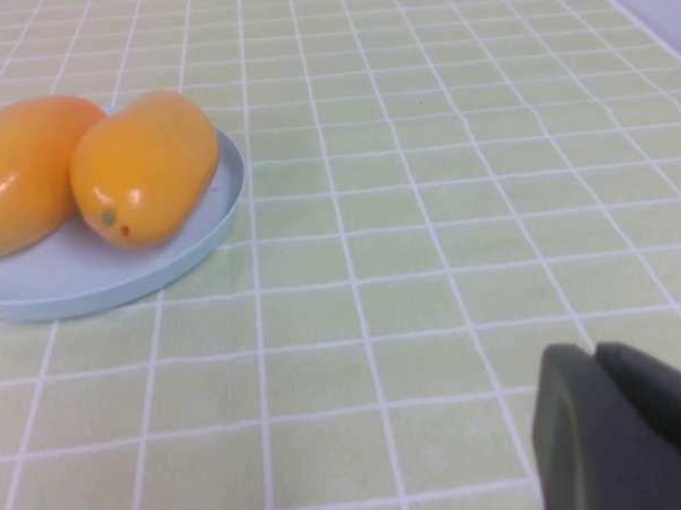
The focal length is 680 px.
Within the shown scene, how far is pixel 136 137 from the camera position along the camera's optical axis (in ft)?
1.161

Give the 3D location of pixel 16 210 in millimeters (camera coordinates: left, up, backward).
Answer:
(167, 23, -353)

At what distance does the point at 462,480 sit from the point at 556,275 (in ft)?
0.443

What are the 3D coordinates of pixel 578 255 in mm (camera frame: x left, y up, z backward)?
(-126, 0, -365)

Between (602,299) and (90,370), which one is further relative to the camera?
(602,299)

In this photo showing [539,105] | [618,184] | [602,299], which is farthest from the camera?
[539,105]

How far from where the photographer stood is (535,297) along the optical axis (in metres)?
0.341

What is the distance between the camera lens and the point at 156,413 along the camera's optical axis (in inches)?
11.46

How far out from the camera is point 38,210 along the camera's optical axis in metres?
0.361

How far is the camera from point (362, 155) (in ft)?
1.481

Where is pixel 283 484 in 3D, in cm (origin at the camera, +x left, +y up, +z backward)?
(2.2, -8.9, -26.3)

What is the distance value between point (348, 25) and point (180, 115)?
288 millimetres

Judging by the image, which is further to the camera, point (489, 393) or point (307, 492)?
point (489, 393)

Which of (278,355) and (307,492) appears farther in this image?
(278,355)

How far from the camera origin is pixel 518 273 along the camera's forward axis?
0.355 meters

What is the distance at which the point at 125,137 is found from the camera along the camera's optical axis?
1.154 ft

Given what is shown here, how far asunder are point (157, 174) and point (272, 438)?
0.492ft

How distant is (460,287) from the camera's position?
13.74 inches

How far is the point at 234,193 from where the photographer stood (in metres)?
0.406

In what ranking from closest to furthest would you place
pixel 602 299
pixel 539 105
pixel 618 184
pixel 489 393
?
pixel 489 393, pixel 602 299, pixel 618 184, pixel 539 105

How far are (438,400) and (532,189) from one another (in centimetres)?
17.5

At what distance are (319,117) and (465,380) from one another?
0.257 m

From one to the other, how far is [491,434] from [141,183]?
205 millimetres
